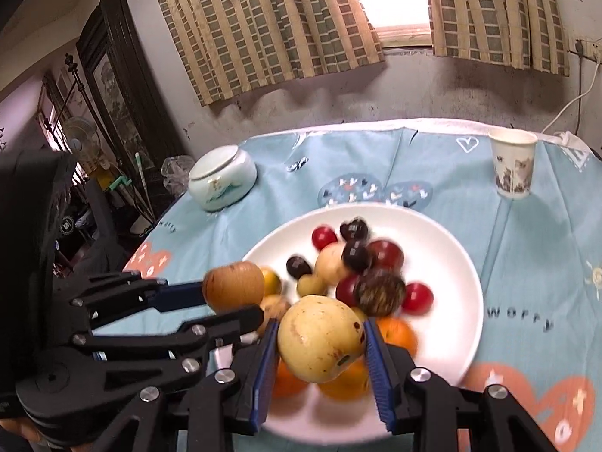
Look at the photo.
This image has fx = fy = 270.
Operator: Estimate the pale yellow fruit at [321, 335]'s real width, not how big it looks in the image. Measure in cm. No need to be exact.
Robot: About 4 cm.
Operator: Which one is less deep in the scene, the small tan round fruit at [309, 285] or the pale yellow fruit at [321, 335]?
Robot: The pale yellow fruit.
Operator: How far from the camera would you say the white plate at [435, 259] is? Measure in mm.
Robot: About 248 mm.
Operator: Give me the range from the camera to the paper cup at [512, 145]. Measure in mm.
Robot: About 237 mm.
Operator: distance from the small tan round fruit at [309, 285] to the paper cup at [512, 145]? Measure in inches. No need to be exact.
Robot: About 11 in.
